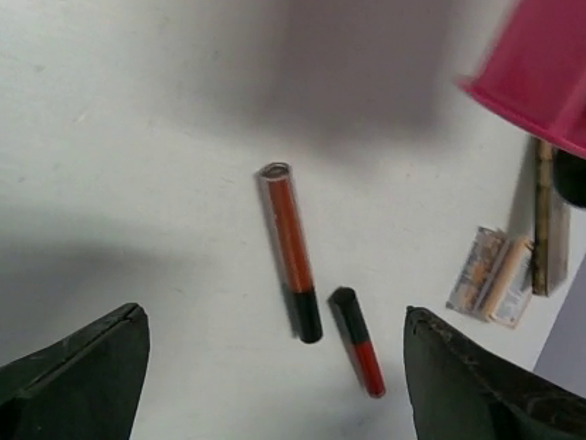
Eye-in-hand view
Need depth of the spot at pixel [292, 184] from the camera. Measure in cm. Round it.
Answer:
Looks like 25 centimeters.
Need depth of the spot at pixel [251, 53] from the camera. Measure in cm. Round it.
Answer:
Looks like 22 centimeters.
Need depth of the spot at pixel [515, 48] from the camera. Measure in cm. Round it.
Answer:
Looks like 14 centimeters.
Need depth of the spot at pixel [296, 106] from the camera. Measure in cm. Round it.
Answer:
Looks like 25 centimeters.
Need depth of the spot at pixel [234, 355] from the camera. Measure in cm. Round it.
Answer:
Looks like 27 centimeters.
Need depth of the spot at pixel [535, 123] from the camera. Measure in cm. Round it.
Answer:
Looks like 13 centimeters.
